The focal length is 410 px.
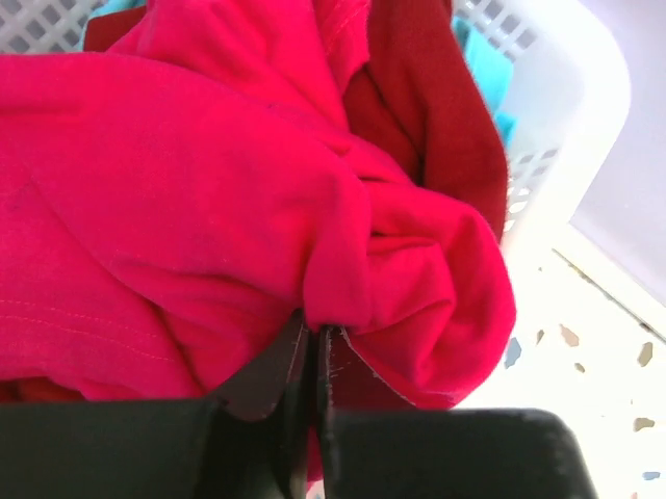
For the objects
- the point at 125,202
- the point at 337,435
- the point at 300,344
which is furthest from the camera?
the point at 125,202

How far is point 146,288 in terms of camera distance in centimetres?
13.6

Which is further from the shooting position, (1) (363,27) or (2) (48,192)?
(1) (363,27)

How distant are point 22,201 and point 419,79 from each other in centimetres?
15.0

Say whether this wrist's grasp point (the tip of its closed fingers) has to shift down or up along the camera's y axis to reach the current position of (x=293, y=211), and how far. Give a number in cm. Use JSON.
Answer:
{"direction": "up", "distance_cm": 3.7}

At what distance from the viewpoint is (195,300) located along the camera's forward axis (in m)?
0.14

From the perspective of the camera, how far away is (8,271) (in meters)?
0.14

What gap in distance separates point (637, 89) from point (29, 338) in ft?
1.29

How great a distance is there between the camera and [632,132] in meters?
0.28

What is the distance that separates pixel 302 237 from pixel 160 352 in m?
0.07

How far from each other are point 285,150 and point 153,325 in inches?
3.05

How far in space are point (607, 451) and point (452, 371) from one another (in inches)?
8.76

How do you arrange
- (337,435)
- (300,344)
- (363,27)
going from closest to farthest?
(337,435), (300,344), (363,27)

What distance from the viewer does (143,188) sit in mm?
130

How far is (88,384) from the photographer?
0.15 m

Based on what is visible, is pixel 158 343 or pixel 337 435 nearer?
pixel 337 435

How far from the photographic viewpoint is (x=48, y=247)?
0.14 meters

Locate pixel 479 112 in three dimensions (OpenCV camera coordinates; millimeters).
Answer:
(52, -52, 150)

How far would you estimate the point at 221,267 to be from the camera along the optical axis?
129 millimetres

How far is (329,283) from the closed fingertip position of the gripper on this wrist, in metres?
0.03

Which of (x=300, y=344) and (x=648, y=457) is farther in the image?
(x=648, y=457)

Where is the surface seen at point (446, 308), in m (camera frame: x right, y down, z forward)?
(0.034, 0.017, 0.128)

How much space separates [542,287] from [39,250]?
0.913ft

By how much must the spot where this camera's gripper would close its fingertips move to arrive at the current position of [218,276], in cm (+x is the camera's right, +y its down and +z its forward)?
(-3.3, -1.7, -1.3)

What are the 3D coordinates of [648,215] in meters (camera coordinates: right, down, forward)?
(0.203, -0.024, 0.264)

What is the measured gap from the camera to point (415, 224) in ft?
0.43

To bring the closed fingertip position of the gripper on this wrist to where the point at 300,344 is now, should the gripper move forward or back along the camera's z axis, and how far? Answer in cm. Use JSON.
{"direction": "back", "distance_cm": 4.1}
